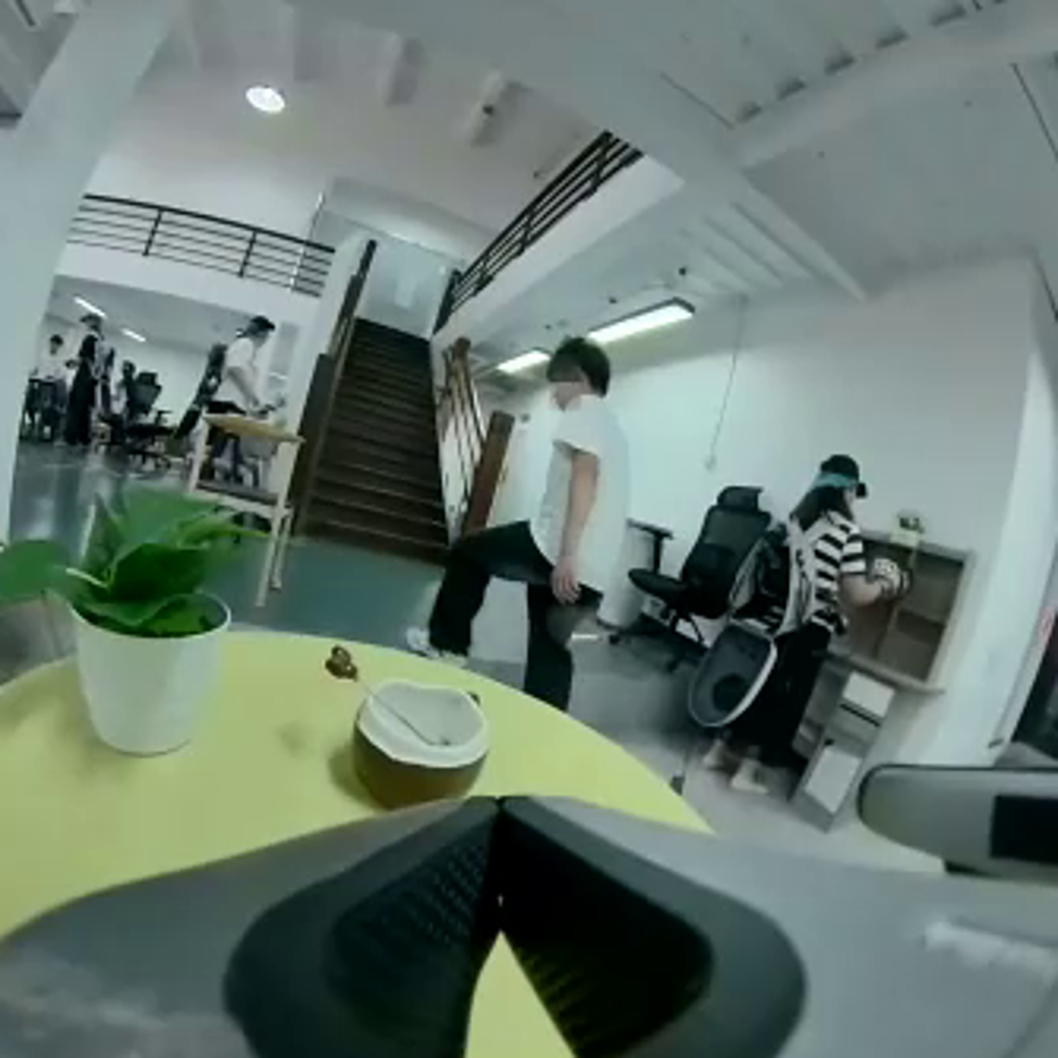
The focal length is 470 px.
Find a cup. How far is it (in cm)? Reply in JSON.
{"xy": [421, 737], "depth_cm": 32.7}
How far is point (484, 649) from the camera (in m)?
2.061
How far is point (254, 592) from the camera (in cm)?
187.4
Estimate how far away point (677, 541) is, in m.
3.060
